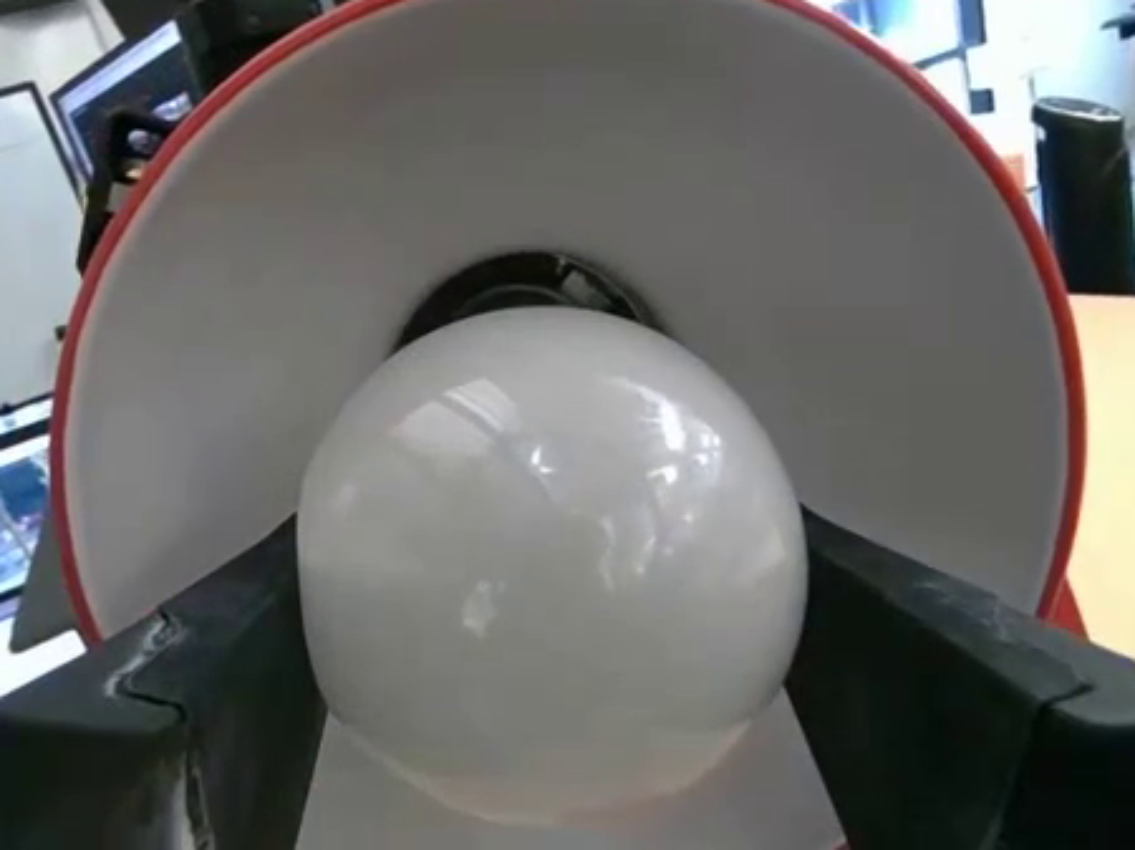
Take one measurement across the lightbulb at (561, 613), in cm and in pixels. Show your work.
Physical span ≈ 5.1 cm
Edges: (491, 314), (607, 805)
Span in the image = sqrt((607 - 491)^2 + (805 - 314)^2) = 505 px
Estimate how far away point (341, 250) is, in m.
0.109
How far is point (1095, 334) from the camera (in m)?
1.091
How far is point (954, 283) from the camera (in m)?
0.101
